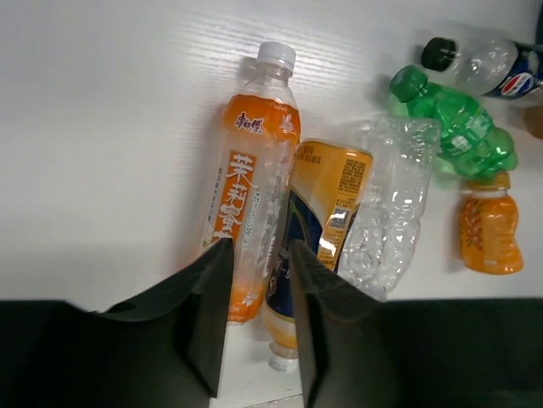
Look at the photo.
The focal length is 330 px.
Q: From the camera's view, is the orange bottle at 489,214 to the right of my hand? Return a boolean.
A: True
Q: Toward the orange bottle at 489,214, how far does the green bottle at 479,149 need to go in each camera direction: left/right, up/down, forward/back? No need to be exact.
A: 0.04 metres right, 0.07 metres down and 0.05 metres forward.
